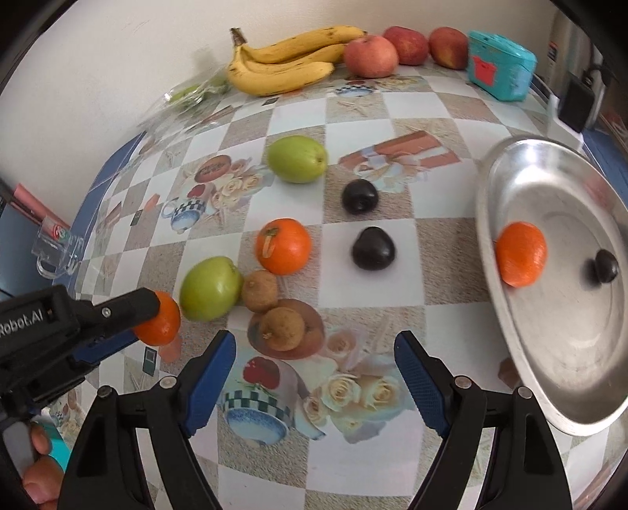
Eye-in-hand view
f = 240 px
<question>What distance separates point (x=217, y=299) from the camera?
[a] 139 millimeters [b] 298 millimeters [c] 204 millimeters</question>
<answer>a</answer>
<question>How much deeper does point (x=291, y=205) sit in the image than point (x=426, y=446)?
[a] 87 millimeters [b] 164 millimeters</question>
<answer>a</answer>
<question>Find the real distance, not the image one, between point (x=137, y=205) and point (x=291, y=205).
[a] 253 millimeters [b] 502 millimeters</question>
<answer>a</answer>
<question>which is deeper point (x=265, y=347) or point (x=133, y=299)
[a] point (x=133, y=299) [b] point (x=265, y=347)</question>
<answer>b</answer>
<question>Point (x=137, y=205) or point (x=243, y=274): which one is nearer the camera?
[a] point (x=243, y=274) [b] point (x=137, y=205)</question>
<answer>a</answer>
